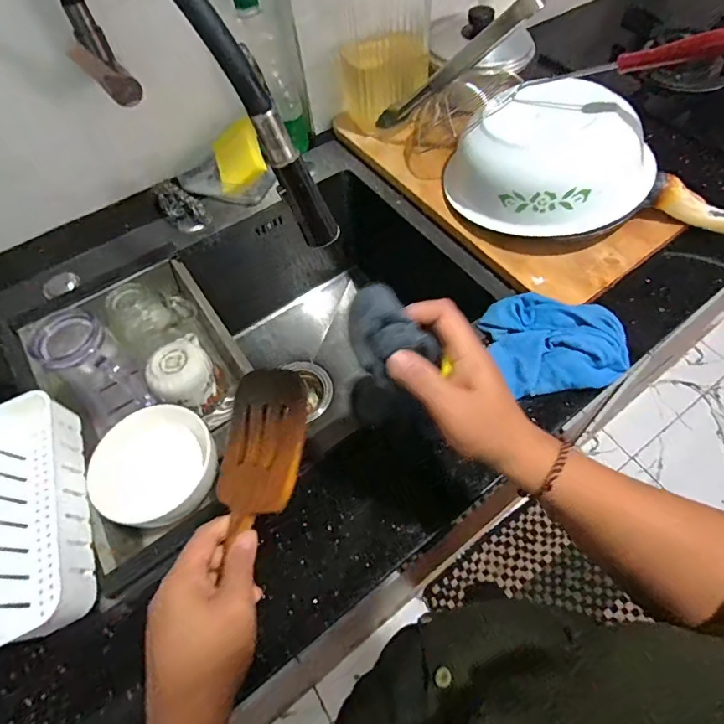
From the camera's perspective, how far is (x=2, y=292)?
0.62 m

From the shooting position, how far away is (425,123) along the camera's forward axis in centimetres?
72.4

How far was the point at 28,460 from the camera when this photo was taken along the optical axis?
50.7 cm

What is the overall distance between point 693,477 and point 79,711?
141.0 centimetres

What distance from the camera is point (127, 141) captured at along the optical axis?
666 millimetres

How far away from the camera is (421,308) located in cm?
33.1

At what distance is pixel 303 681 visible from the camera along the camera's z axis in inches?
44.20

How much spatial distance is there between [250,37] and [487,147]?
339 mm

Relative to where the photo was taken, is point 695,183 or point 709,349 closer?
point 695,183

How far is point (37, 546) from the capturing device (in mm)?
475

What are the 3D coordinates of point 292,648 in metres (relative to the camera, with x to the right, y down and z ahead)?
(-0.054, 0.230, 0.416)

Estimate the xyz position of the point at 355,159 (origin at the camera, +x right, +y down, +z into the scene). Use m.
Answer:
(-0.008, -0.313, 0.709)

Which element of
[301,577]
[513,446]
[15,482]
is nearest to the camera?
[513,446]

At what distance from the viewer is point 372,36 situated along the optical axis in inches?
23.21

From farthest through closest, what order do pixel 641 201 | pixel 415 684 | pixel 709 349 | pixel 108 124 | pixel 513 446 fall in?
pixel 709 349 > pixel 108 124 > pixel 641 201 > pixel 415 684 > pixel 513 446

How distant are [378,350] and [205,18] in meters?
0.26

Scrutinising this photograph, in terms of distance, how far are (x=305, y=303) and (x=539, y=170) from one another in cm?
45.5

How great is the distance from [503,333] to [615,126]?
0.28 metres

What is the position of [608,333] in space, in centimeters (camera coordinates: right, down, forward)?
(27.3, -3.3, 50.5)

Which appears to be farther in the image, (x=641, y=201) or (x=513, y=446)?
(x=641, y=201)

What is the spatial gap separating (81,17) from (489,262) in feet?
1.73

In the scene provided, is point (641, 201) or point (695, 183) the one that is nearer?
point (641, 201)

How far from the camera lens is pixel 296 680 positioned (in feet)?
3.67
